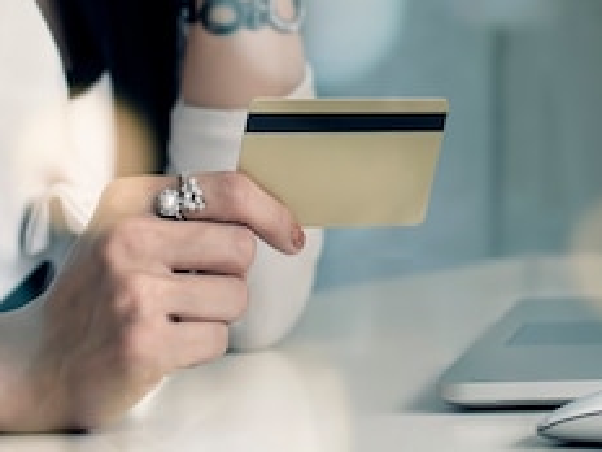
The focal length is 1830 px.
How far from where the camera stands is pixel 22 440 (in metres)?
0.94

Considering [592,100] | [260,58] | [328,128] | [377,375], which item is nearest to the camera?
[328,128]

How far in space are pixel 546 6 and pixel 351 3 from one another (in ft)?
1.50

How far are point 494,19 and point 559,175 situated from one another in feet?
1.18

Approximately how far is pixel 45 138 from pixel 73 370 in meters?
0.43

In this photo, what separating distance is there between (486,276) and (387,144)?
3.83ft

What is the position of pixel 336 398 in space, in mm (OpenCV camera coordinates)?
(21, 102, 1084)

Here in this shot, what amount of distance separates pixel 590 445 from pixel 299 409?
0.74 feet

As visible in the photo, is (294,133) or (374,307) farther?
(374,307)

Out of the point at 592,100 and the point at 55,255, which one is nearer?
the point at 55,255

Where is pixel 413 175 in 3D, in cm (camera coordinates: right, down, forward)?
(6, -2, 89)

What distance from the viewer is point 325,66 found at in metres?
4.04

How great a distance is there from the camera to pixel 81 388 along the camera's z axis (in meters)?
0.94

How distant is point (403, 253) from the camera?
159 inches

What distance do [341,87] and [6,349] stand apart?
3.10 metres

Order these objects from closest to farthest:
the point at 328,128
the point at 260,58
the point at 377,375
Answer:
the point at 328,128 → the point at 377,375 → the point at 260,58

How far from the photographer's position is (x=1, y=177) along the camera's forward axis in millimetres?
1305

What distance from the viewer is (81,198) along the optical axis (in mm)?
1373

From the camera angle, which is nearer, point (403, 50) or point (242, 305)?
point (242, 305)

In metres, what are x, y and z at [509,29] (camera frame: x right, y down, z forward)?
(0.44, -0.42, 3.85)

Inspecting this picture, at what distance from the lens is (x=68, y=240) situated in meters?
1.36

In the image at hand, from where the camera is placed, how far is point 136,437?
0.93m

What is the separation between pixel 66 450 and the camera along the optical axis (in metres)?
0.91
